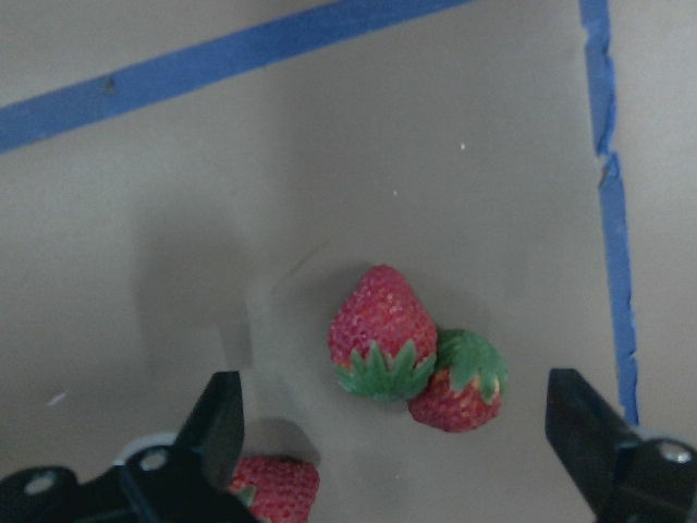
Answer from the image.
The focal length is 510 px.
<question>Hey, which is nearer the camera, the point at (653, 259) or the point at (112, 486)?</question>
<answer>the point at (112, 486)</answer>
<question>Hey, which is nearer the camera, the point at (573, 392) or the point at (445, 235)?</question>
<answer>the point at (573, 392)</answer>
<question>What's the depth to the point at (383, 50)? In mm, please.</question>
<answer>141 mm</answer>
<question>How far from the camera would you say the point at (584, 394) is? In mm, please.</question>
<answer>126 mm</answer>
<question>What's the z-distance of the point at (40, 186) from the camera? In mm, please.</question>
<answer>129 mm</answer>
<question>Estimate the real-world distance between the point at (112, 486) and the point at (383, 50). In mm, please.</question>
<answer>123 mm</answer>
